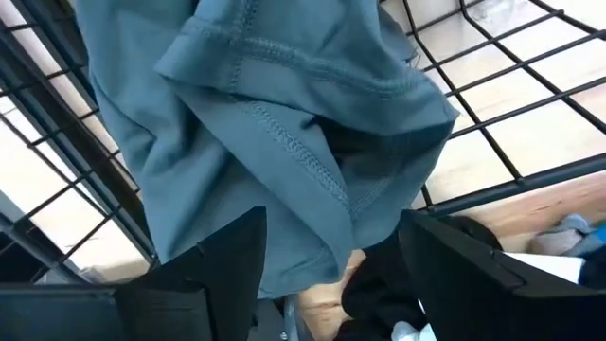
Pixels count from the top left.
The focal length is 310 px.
In the real scene, the surface at [117, 272] and the grey-blue cloth @ [285, 123] are separated by 0.32 m, point to point.
In the real scene, the surface at [299, 286] and the surface at [337, 92] are separated by 0.09 m, point to point.
In the real scene, the surface at [567, 37] and the surface at [473, 80] are separated by 0.05 m, point to point.
In the real scene, the surface at [276, 102] and the surface at [392, 79] are separated by 0.05 m, point to point.
